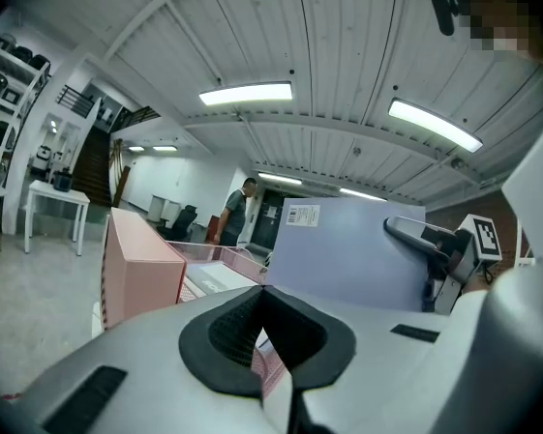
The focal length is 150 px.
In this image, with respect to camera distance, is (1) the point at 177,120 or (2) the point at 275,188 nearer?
(1) the point at 177,120

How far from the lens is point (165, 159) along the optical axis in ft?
13.335

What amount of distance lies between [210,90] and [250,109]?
870 millimetres

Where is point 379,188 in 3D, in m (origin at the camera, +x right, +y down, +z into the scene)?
(2.899, -0.735, 3.405)

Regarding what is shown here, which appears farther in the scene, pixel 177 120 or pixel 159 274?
pixel 177 120

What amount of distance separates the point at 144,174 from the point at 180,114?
3360 millimetres

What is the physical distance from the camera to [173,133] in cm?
327.3

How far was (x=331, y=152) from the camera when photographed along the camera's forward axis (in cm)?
269.4

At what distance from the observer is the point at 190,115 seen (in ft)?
8.053

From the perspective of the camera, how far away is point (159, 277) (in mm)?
110

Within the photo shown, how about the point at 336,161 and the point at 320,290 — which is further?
the point at 336,161

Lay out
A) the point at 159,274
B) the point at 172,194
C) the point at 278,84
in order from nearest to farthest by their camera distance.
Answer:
the point at 159,274, the point at 278,84, the point at 172,194

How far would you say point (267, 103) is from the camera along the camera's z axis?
6.204 feet

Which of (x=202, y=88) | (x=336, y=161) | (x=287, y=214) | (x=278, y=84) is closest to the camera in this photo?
(x=287, y=214)

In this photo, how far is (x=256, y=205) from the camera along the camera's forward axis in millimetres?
4913

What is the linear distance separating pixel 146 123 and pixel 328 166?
5.056 meters

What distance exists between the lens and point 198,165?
3.757 meters

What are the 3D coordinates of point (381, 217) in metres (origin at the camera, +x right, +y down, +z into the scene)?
(0.173, 0.002, 0.201)

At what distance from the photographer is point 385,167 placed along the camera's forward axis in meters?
2.483

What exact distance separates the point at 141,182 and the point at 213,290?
6292 millimetres

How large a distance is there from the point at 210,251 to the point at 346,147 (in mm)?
2896

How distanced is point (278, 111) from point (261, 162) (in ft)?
7.068

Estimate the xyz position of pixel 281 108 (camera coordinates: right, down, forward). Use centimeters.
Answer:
(17.0, -166.6, 193.5)
